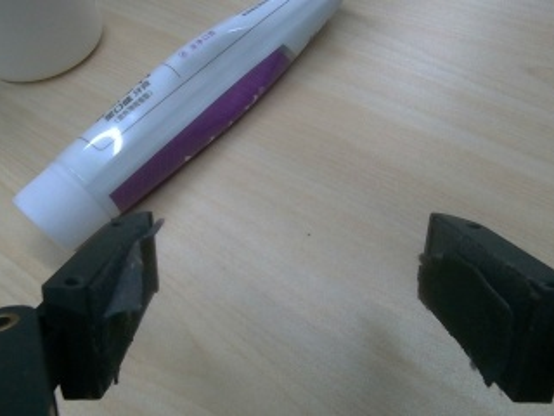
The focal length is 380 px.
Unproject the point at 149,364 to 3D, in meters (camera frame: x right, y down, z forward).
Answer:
(-0.042, 0.052, 0.122)

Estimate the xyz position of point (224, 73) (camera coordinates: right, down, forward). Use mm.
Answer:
(-22, -57, 157)

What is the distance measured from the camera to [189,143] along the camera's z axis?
15.0 centimetres

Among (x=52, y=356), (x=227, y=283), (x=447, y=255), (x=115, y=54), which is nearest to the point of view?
(x=52, y=356)

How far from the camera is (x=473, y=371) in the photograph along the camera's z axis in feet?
0.401

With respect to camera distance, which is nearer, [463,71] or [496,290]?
[496,290]

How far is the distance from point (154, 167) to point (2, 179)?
78 millimetres

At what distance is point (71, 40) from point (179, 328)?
156 millimetres

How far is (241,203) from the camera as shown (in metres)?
0.153

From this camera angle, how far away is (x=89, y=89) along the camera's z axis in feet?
0.614

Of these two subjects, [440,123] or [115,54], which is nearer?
[440,123]

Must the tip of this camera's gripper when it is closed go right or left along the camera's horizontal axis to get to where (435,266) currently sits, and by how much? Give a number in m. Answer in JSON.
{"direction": "right", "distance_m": 0.035}

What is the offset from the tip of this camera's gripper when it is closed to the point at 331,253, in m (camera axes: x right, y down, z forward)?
(0.018, 0.011, 0.029)

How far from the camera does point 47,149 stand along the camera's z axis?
167 mm

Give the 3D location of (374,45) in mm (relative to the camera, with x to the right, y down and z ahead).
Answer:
(51, -85, 201)

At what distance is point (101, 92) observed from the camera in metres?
0.186

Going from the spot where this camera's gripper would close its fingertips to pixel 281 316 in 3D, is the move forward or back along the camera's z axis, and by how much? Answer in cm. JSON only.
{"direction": "forward", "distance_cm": 1.8}

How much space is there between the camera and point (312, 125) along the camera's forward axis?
174mm

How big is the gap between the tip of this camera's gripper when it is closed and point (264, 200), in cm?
4.3

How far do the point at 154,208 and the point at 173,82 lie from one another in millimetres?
51

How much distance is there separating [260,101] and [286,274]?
8.8cm

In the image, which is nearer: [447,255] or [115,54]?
[447,255]

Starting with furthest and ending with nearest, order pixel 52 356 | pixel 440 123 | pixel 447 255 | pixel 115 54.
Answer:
pixel 115 54 > pixel 440 123 > pixel 447 255 > pixel 52 356

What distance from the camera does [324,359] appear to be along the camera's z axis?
12.4 cm

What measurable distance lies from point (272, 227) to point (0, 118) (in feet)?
0.485

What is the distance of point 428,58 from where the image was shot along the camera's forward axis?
19.6 centimetres
